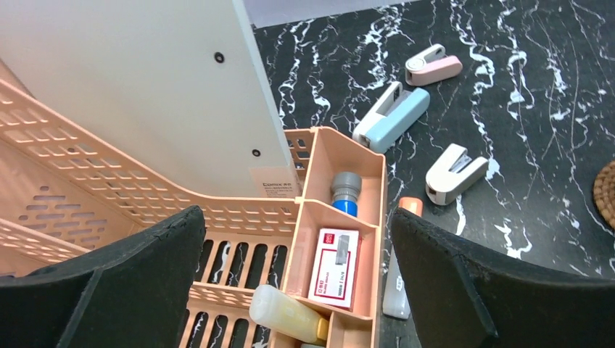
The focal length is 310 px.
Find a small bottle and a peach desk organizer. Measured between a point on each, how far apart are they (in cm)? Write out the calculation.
Small bottle: pixel (347, 180), depth ~ 33.5 cm
Peach desk organizer: pixel (82, 196), depth ~ 33.3 cm
Gap across the image ~ 28.5 cm
Depth gap = 33.5 - 33.3 = 0.2 cm
Distance = sqrt(gap across the image**2 + depth gap**2) = sqrt(28.5**2 + 0.2**2) = 28.5 cm
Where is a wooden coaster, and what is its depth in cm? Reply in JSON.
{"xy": [605, 179], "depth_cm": 28.5}
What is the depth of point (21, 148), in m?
0.272
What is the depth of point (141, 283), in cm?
8.8
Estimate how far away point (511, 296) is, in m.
0.069
